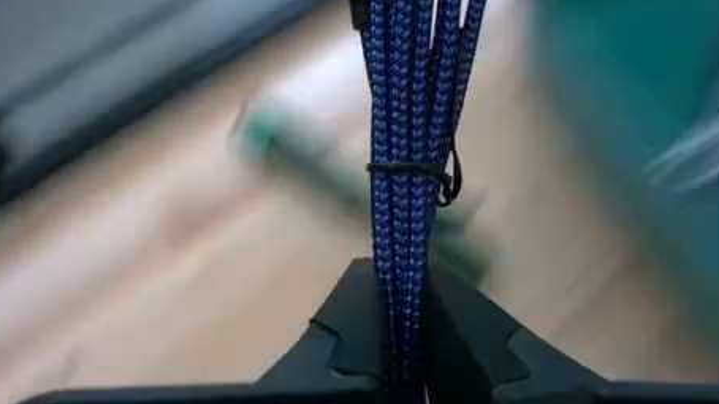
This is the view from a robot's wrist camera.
Does the point at (391,11) or the point at (488,176) sit farther from the camera?
Answer: the point at (488,176)
Which would the camera see as farther away: the point at (555,146) or the point at (640,311)?
Answer: the point at (555,146)
Depth to the point at (103,246), please. (Unit: millimeters) No need to be exact.
Answer: 287 mm
How far back from the lens is the point at (512,182)? (Unit: millimeters) No need to be exact.
Answer: 268 mm
Give me the depth of the point at (87,282). (Unit: millimeters) No need to be exact.
Answer: 278 mm
